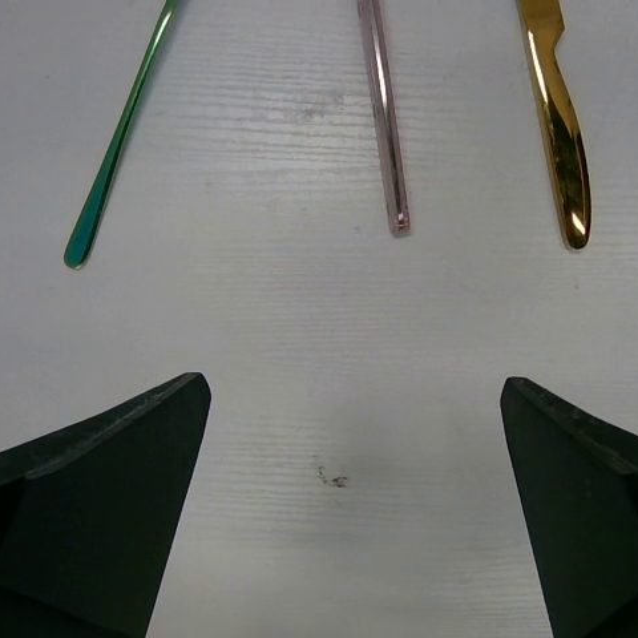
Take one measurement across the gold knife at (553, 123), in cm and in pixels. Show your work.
True span: about 1.7 cm
Edge pixels: (541, 126), (576, 120)
Span in the image = sqrt((576 - 541)^2 + (126 - 120)^2) = 36 px
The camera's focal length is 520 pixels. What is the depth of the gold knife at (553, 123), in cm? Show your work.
Depth = focal length * true span / span in the image = 520 * 1.7 / 36 = 24.6 cm
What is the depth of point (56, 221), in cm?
25.6
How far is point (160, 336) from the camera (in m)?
0.262
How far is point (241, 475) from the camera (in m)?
0.269
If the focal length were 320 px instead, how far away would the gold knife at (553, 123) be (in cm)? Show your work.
Depth = focal length * true span / span in the image = 320 * 1.7 / 36 = 15.1 cm
